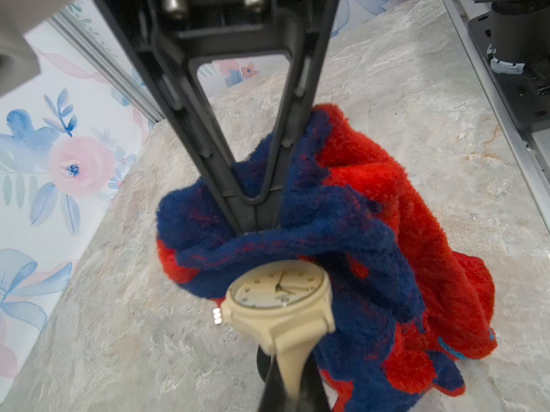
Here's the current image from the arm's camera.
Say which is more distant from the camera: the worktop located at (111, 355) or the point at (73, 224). the point at (73, 224)
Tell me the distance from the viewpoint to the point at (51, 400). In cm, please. 41.2 cm
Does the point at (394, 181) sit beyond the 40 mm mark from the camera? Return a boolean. true
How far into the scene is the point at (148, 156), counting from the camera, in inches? 26.5 in
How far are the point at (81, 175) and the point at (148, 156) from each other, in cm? 13.5 cm
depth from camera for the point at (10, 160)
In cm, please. 55.3 cm
